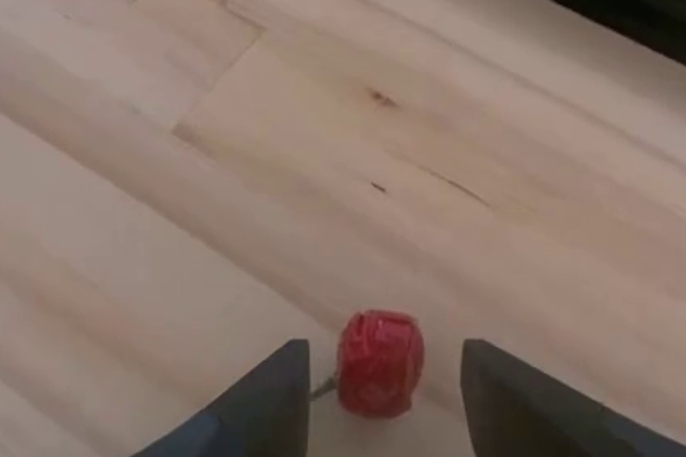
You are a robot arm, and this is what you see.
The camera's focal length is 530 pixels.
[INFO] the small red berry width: 2.0 cm.
